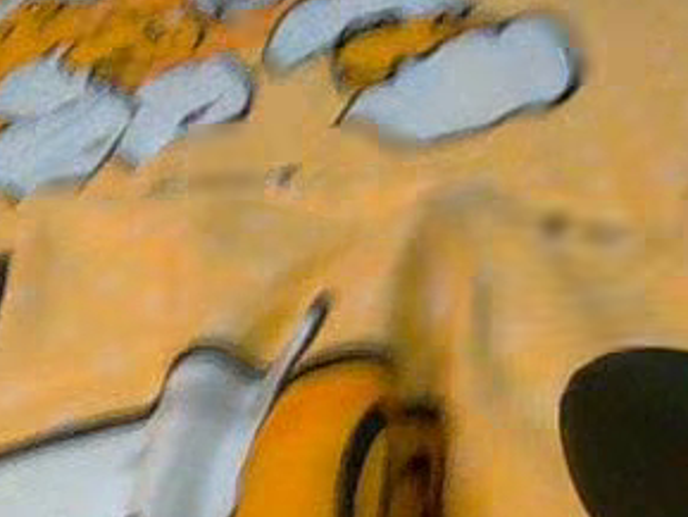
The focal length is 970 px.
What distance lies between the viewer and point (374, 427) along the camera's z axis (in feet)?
0.726

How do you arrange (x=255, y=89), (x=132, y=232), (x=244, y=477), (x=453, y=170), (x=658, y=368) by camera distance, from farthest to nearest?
(x=255, y=89) → (x=453, y=170) → (x=132, y=232) → (x=244, y=477) → (x=658, y=368)

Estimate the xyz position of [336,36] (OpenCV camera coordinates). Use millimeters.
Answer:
(-6, -134, 605)

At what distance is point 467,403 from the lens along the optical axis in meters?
0.237

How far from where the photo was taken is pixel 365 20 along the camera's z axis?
2.019ft

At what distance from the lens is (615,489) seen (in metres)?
0.102

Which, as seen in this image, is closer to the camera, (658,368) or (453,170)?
(658,368)

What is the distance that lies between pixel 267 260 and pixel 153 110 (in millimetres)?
306

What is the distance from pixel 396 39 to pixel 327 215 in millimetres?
268

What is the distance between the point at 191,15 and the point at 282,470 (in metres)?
0.578

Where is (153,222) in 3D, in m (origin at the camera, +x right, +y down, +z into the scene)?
(-0.070, -0.013, 0.351)

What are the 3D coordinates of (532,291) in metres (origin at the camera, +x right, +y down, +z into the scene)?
(0.048, 0.009, 0.267)

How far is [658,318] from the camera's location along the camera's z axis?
0.281m

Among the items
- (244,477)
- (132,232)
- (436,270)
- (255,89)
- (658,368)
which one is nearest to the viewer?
(658,368)

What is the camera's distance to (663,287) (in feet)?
0.979

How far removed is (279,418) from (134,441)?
0.057 metres

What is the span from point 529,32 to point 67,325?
330 mm

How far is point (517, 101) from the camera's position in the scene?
481 mm

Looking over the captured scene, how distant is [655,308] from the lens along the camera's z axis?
0.938ft

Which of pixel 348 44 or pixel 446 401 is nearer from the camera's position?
pixel 446 401

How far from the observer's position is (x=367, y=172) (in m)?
0.461

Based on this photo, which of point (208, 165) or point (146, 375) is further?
point (208, 165)

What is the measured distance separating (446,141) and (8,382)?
0.246m
